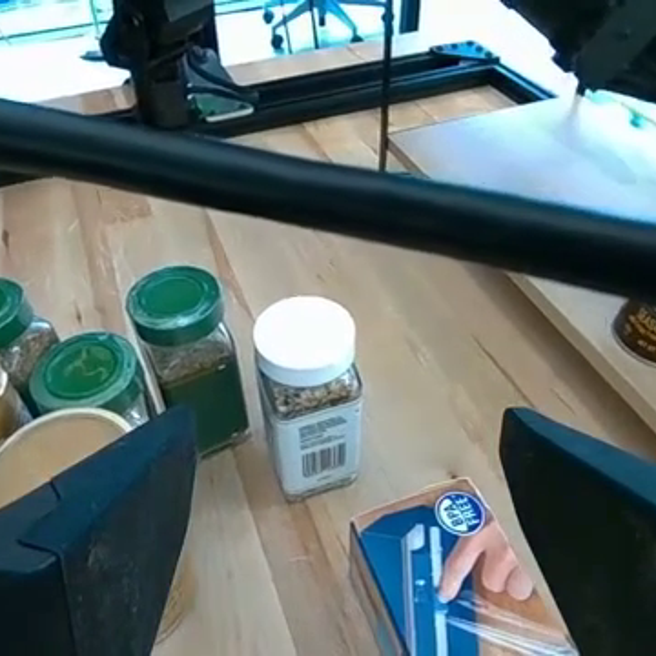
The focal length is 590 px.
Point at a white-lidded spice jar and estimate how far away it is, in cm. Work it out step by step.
Pixel: (305, 328)
Opposite edges: (260, 403), (362, 390)
Size in the image = sqrt((362 - 260)^2 + (403 - 390)^2) = 103 px
Actual size ≈ 4.5 cm
Distance = focal length * actual size / size in the image = 590 * 4.5 / 103 = 25.8 cm
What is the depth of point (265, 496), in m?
0.316
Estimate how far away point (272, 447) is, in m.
0.296
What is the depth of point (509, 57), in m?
0.674
